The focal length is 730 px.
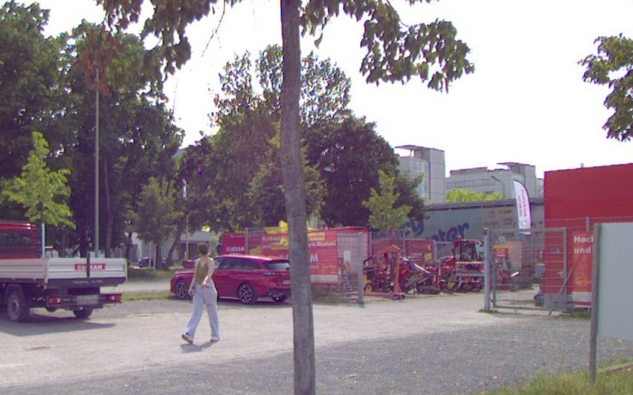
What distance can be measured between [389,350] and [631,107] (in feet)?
14.4

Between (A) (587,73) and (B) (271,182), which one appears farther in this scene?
(B) (271,182)

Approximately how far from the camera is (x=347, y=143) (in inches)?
2055

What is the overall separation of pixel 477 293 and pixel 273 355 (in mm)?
18845

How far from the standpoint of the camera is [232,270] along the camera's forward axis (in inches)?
863

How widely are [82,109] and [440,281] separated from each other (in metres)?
45.0

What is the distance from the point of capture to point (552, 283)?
72.9ft

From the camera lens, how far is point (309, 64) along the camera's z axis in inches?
132

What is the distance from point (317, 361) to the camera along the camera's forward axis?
979 centimetres

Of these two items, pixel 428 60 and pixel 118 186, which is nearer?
pixel 428 60

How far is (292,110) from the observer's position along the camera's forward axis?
3.29m

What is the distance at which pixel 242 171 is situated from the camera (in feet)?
194

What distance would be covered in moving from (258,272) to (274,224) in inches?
316

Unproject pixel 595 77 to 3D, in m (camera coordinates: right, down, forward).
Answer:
(3.56, -1.49, 10.45)

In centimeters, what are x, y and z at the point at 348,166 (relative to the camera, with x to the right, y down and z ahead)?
(205, -202, 5175)

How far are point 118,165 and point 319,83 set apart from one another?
2359 inches

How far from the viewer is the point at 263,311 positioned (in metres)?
18.7

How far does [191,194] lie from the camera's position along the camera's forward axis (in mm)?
75829

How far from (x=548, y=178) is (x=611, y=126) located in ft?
41.9

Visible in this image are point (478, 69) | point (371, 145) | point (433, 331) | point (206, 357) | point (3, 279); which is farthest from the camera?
point (371, 145)

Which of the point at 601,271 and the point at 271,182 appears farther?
the point at 271,182

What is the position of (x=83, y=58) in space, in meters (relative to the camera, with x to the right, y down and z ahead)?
(-0.91, -0.53, 2.75)

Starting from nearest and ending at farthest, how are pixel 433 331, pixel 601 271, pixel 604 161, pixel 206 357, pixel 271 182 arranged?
1. pixel 601 271
2. pixel 206 357
3. pixel 433 331
4. pixel 604 161
5. pixel 271 182
